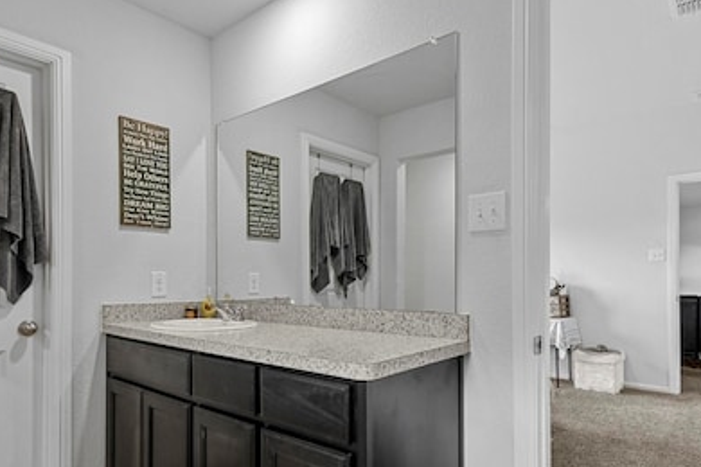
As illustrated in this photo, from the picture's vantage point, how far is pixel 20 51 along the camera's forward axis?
6.66 ft

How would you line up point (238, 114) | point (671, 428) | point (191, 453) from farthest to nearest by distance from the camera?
point (671, 428), point (238, 114), point (191, 453)

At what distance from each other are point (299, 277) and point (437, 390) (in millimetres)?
950

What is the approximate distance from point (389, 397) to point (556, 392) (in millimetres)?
3772

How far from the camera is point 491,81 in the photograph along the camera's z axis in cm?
158

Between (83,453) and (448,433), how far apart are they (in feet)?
5.37

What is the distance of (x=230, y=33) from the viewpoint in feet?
8.52

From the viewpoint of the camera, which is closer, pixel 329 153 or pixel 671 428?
pixel 329 153

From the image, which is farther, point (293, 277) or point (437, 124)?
point (293, 277)

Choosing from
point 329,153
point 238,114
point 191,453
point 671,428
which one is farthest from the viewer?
point 671,428

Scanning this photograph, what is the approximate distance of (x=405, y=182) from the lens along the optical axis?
74.5 inches

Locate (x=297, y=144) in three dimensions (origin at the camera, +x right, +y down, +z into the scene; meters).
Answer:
(-0.24, -0.39, 2.25)

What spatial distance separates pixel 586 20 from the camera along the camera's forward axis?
3.00 metres

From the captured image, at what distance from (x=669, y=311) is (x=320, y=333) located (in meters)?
3.98

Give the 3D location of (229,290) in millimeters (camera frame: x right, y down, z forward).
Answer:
(-622, 300, 2480)

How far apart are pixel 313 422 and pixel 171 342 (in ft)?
2.44

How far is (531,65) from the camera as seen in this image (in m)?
1.51

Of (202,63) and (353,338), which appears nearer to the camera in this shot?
(353,338)

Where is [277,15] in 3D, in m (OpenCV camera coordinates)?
(-0.34, -1.00, 2.36)

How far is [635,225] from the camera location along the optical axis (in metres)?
4.69

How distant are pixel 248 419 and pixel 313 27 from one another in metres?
1.63

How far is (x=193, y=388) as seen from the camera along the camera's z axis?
1.65 metres

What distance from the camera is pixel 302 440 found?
1.30 metres
